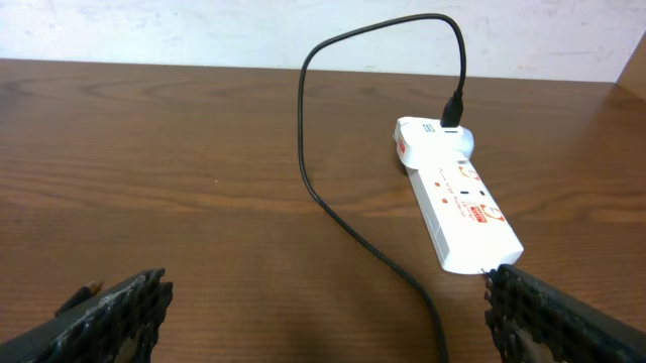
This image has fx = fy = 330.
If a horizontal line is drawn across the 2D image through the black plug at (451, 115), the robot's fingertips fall below it.
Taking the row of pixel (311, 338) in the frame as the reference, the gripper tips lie above it.
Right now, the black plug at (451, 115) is 263 millimetres from the gripper tips.
